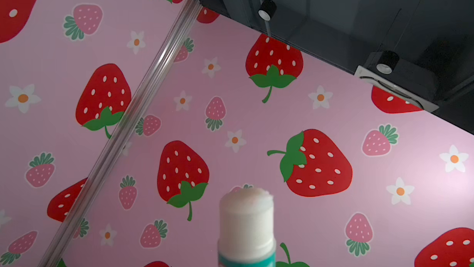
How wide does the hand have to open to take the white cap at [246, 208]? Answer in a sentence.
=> Side to side, the width of the white cap at [246, 208] is about 0.015 metres.
